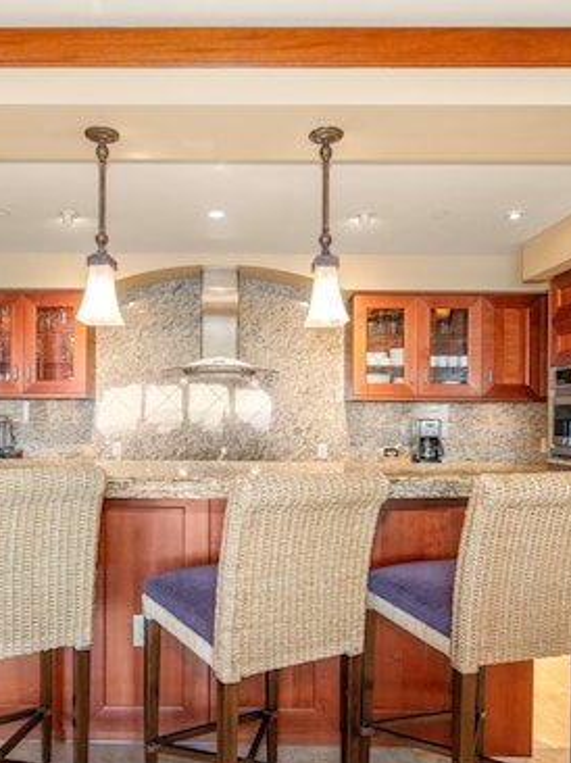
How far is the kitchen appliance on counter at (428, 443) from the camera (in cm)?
466.4
